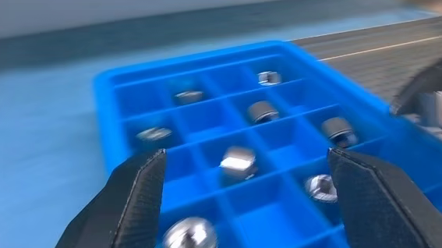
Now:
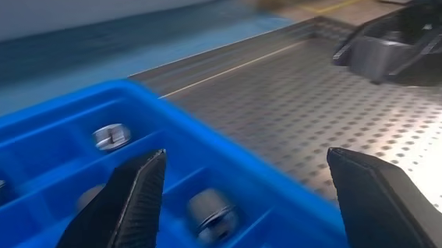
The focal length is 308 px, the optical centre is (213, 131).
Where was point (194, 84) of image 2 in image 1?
[332, 57]
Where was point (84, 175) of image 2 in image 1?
[253, 95]
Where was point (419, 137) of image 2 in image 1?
out of view
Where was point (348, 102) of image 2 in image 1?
out of view
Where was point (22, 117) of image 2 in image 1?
[218, 53]
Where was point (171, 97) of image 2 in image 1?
hidden
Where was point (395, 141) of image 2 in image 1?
out of view
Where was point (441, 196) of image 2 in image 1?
out of view
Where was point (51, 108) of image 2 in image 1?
[235, 51]
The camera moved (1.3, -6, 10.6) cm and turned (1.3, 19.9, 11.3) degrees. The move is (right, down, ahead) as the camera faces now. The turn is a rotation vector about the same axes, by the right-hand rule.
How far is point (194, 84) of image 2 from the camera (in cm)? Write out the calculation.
In image 1: (332, 57)
Lens distortion: small
Corrected for the turn = (332, 57) rotated by (-1.3, -19.9, -11.3) degrees = (205, 58)
Disparity in y = 58 - 84 = -26 px
Pixels from centre = 58 - 131 = -73 px
Depth = (focal length * move down - pixels from centre * move ahead) / disparity = (308 * (-6) - (-73) * 10.6) / (-26) = (-1848 - (-773.8)) / (-26) = -1074.2 / (-26) = 41.3 cm
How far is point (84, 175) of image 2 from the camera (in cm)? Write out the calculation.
In image 1: (253, 95)
Lens distortion: small
Corrected for the turn = (253, 95) rotated by (-1.3, -19.9, -11.3) degrees = (138, 105)
Disparity in y = 105 - 175 = -70 px
Pixels from centre = 105 - 131 = -26 px
Depth = (focal length * move down - pixels from centre * move ahead) / disparity = (308 * (-6) - (-26) * 10.6) / (-70) = (-1848 - (-275.6)) / (-70) = -1572.4 / (-70) = 22.5 cm
